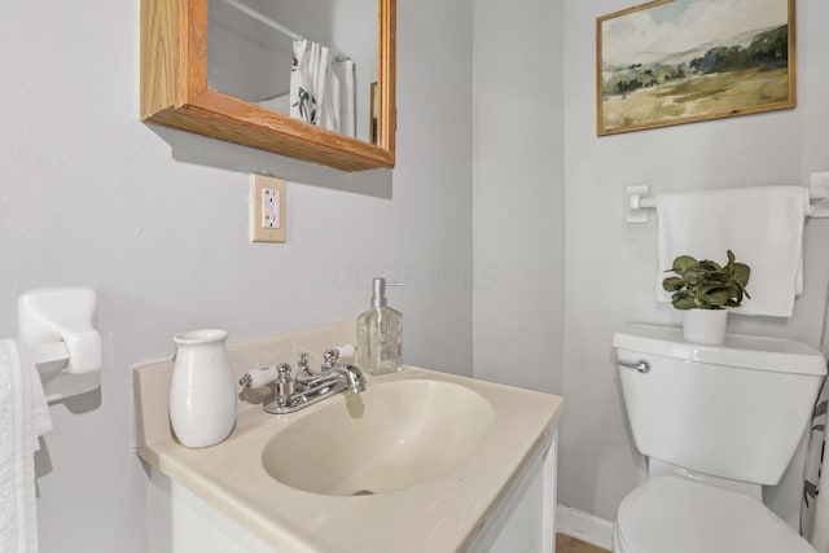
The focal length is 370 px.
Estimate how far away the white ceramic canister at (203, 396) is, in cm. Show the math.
Edge pixels: (203, 329), (203, 448)
True size: about 16.1 cm
Apparent size = 448 - 329 = 119 px
Distance from the camera = focal length * true size / apparent size = 370 * 16.1 / 119 = 50.1 cm
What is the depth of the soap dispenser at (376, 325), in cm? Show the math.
Edge pixels: (379, 277), (378, 374)
True size: about 21.9 cm
Apparent size = sqrt((379 - 378)^2 + (374 - 277)^2) = 97 px
Distance from the camera = focal length * true size / apparent size = 370 * 21.9 / 97 = 83.5 cm
